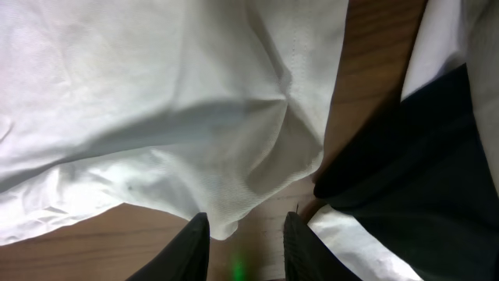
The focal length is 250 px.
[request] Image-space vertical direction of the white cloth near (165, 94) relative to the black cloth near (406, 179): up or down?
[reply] up
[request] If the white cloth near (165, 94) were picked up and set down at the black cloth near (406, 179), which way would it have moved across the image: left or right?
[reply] right
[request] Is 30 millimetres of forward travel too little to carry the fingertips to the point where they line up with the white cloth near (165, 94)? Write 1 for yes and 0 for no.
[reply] 1
